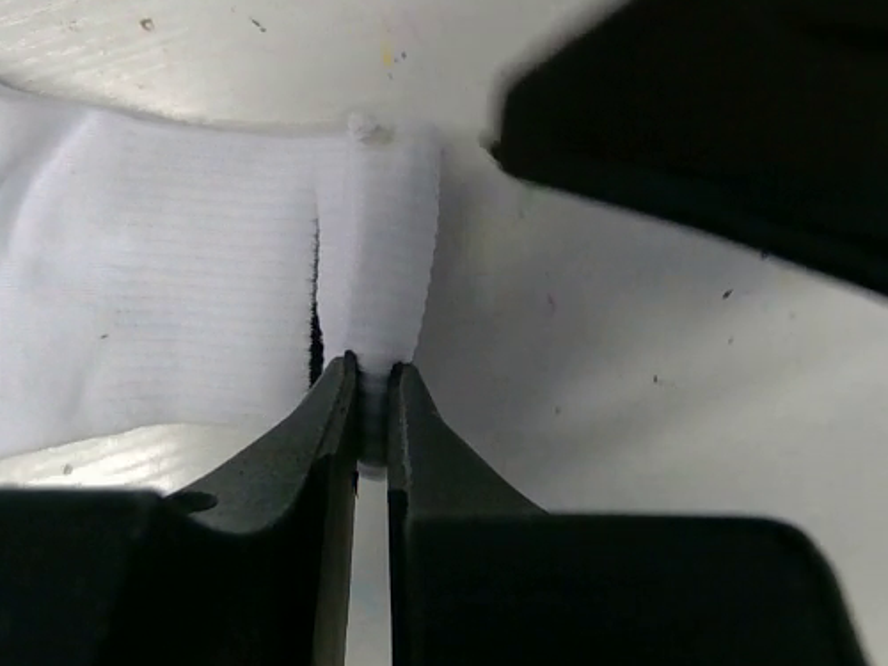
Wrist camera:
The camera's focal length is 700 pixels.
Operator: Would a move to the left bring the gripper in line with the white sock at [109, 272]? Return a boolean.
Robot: true
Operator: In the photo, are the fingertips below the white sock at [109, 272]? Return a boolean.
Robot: true
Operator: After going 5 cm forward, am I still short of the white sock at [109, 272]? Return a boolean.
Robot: false
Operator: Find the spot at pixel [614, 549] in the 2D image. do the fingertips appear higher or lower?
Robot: higher
